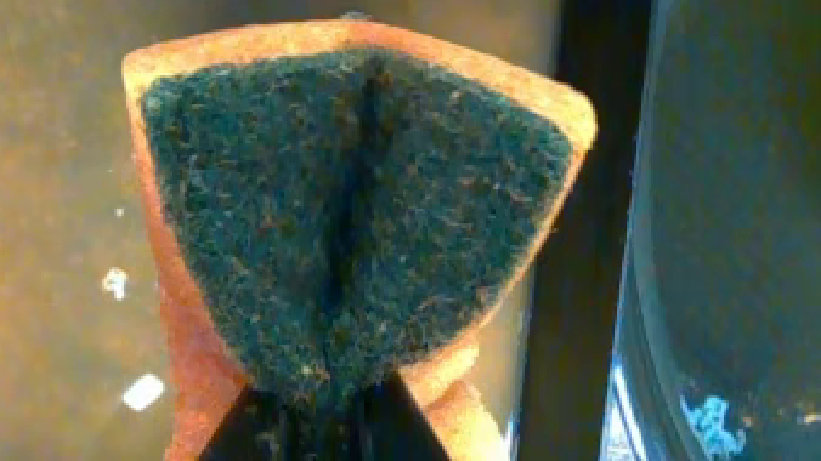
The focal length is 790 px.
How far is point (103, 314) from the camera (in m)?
0.198
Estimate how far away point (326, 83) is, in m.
0.087
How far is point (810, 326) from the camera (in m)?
0.203
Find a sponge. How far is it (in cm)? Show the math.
Location: (360, 156)
Endpoints: (131, 125), (469, 340)
Size in the image = √((469 − 131)² + (340 − 125)²) = 401 px
True size ≈ 4.4 cm
Distance = focal length × true size / size in the image = 790 × 4.4 / 401 = 8.7 cm
